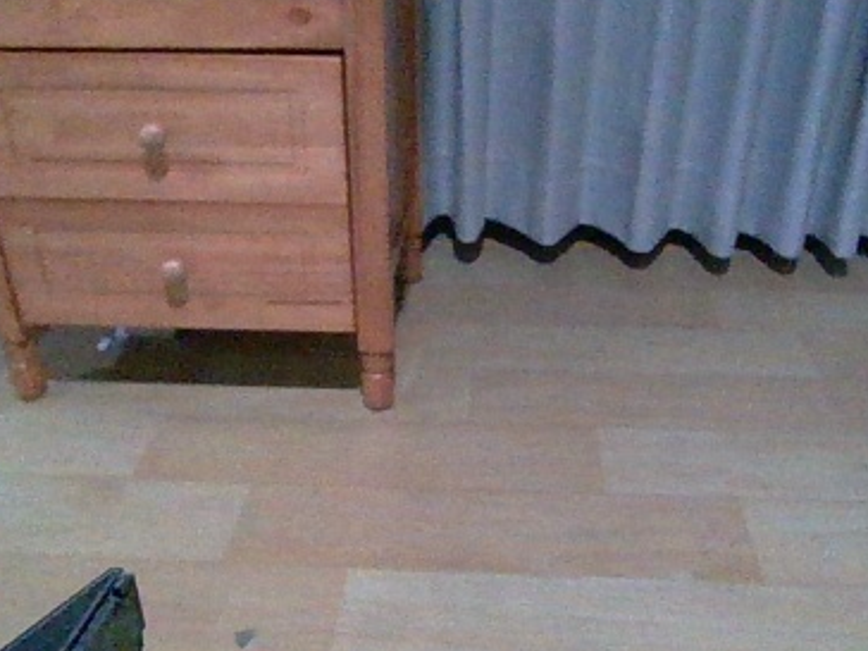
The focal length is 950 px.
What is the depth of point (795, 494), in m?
0.999
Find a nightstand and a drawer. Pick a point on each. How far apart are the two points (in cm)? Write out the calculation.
Nightstand: pixel (180, 98), depth: about 89.2 cm
Drawer: pixel (72, 125), depth: about 91.1 cm
Difference across the image: about 11.1 cm
Depth difference = 91.1 - 89.2 = 1.9 cm
Straight-line distance = sqrt(difference across the image^2 + depth difference^2) = sqrt(11.1^2 + 1.9^2) = 11.3 cm
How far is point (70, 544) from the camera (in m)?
0.914
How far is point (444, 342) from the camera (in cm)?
125.5
